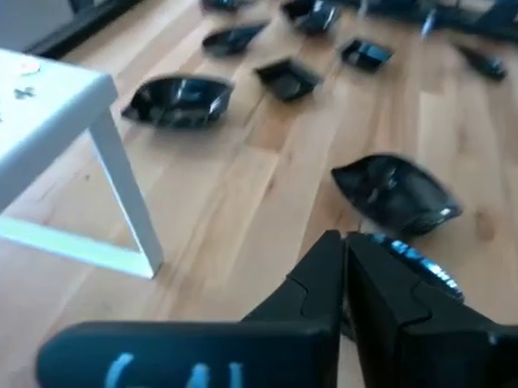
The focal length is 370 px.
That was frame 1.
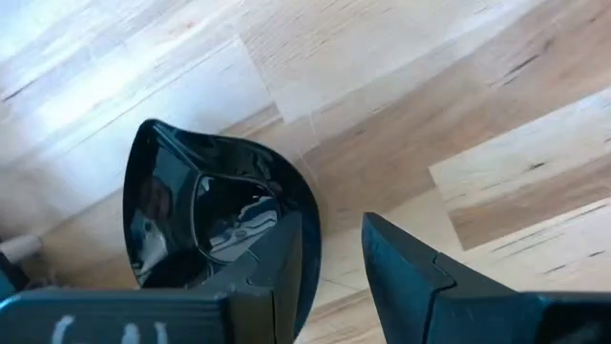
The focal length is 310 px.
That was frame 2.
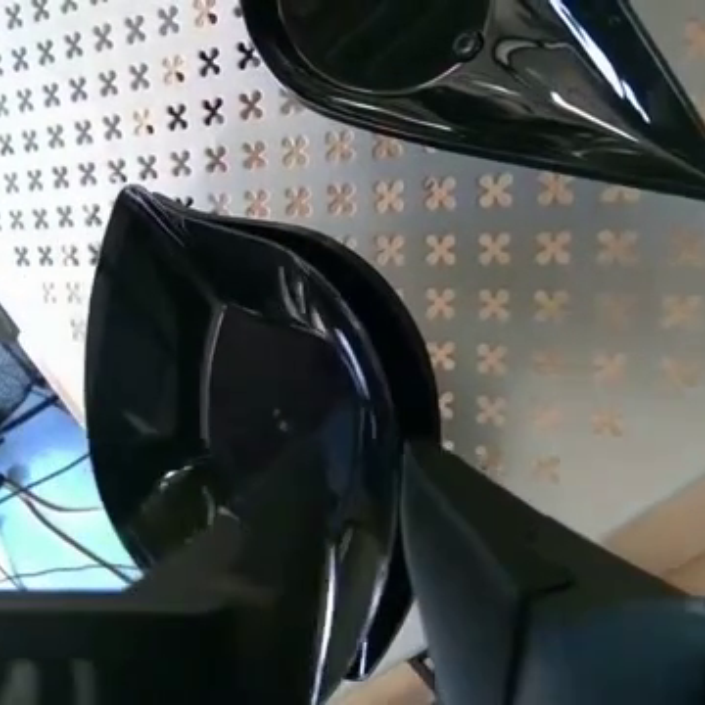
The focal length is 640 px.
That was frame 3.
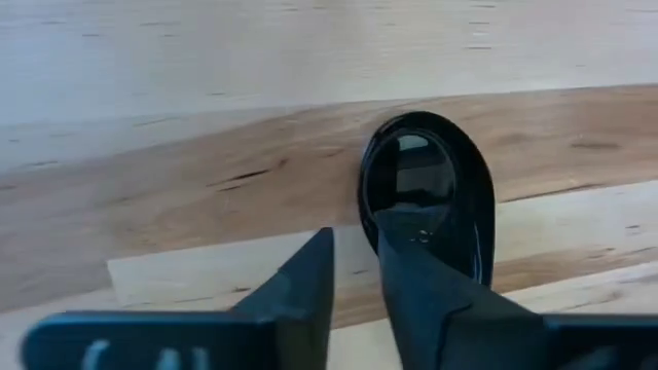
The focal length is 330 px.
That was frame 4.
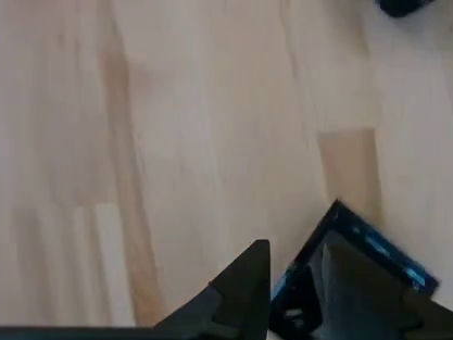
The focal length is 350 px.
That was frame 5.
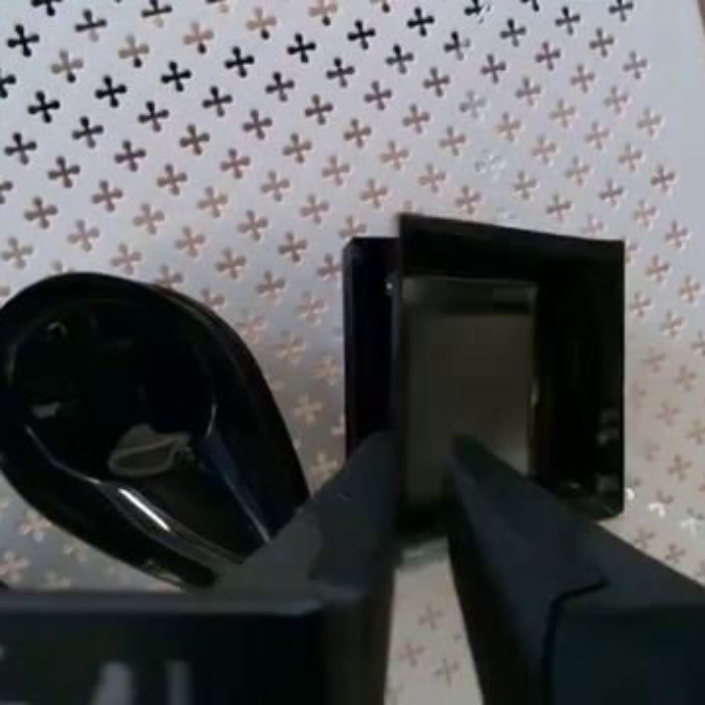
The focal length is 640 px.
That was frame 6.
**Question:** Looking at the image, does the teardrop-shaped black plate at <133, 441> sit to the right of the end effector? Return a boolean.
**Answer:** false

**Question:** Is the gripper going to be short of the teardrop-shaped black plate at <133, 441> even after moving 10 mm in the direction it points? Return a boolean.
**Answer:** true

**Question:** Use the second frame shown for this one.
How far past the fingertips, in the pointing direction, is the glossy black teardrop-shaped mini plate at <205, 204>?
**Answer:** 16 mm along the approach axis.

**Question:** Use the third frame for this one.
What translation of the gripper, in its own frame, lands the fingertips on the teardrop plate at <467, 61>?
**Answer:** Estimate: 17 mm to the right, 66 mm up and 25 mm forward.

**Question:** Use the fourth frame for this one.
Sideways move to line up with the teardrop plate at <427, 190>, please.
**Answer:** Around 25 mm to the right.

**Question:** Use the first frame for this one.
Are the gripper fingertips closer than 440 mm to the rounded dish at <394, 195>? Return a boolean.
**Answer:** true

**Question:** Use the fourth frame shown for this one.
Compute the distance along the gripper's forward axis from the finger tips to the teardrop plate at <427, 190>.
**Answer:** Roughly 17 mm.

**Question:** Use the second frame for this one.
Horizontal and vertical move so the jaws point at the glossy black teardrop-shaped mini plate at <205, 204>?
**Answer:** Go 51 mm to the left and 1 mm up.

